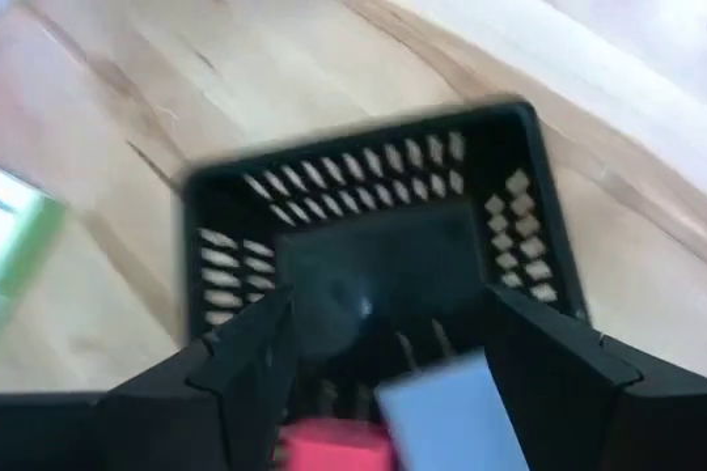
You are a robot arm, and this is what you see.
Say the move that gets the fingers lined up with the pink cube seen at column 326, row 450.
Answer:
Left by 0.8 inches, down by 2.1 inches
